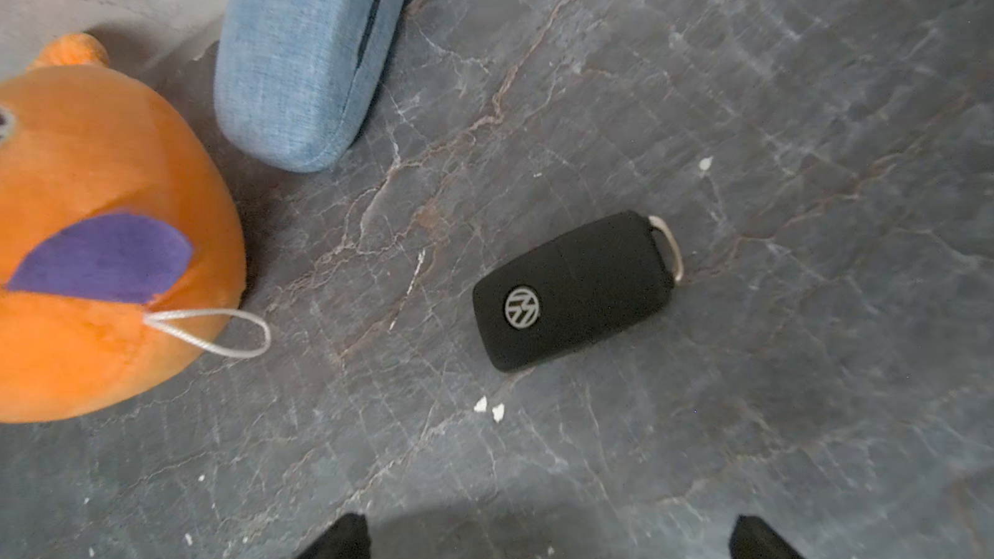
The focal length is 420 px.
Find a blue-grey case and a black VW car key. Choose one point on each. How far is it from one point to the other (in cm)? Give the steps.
Blue-grey case: at (311, 36), depth ~ 15.2 cm
Black VW car key: at (573, 291), depth ~ 13.1 cm
Gap in the image plane ~ 12.8 cm
Depth gap = 15.2 - 13.1 = 2.1 cm
Total distance = sqrt(gap in the image plane**2 + depth gap**2) = sqrt(12.8**2 + 2.1**2) = 13.0 cm
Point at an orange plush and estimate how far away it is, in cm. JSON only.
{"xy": [90, 229], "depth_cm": 11.8}
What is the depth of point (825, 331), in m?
0.123
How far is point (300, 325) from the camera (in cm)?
18.4
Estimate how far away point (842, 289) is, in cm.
12.3
